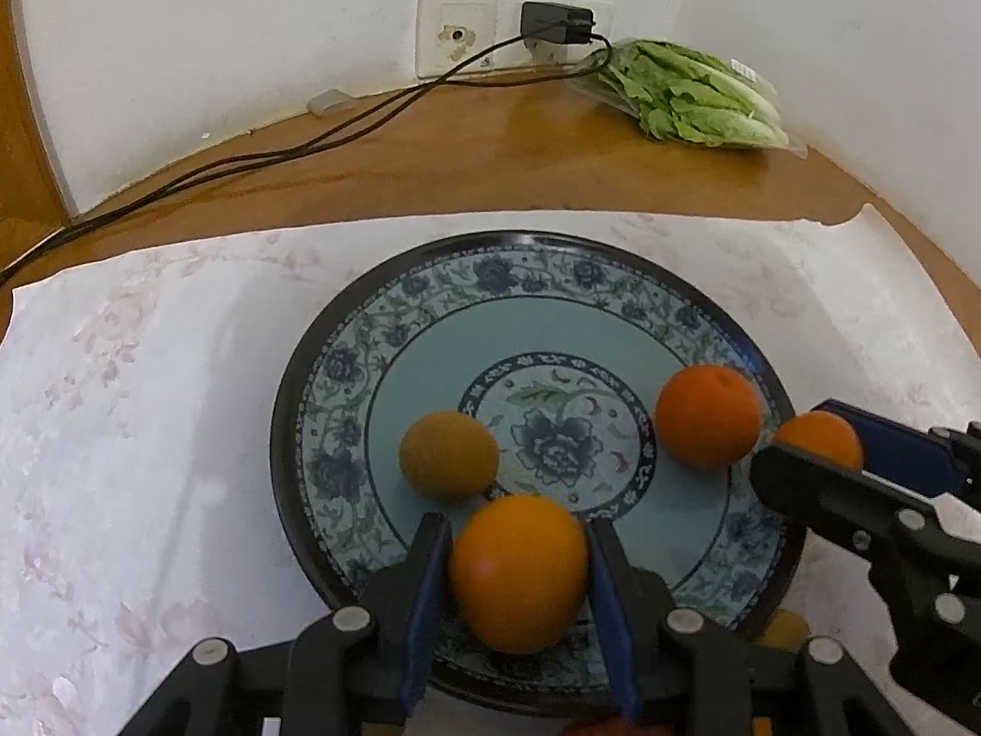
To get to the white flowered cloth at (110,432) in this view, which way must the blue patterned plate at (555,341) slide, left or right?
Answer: left
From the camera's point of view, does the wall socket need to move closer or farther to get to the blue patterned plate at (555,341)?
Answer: closer
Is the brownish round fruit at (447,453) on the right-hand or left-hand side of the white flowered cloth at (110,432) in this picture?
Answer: right
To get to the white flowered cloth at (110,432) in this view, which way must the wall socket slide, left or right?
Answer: left
